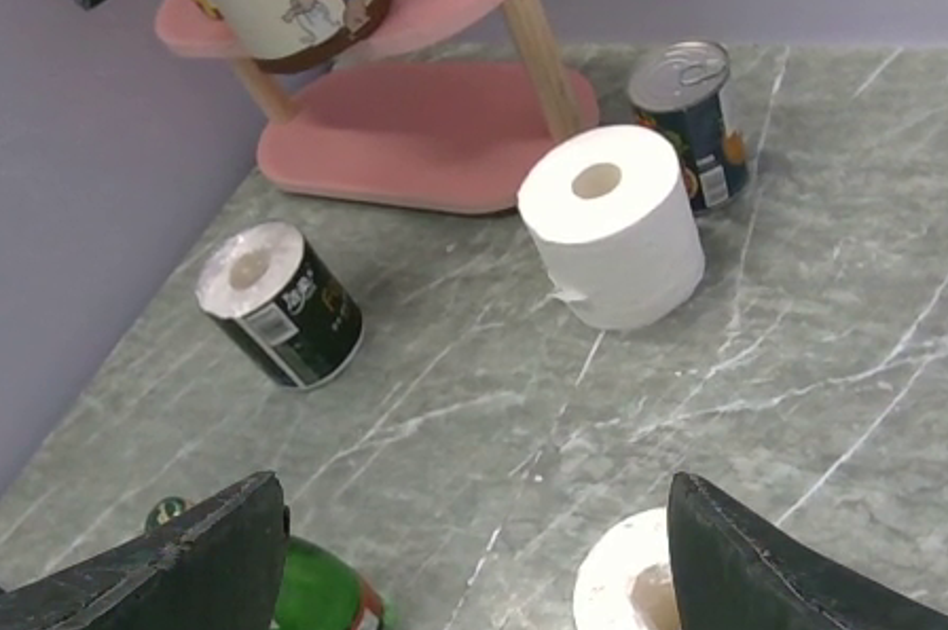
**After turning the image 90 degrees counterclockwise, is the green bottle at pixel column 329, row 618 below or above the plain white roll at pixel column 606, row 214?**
Below

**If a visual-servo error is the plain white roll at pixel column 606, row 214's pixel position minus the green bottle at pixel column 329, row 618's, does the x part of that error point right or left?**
Right

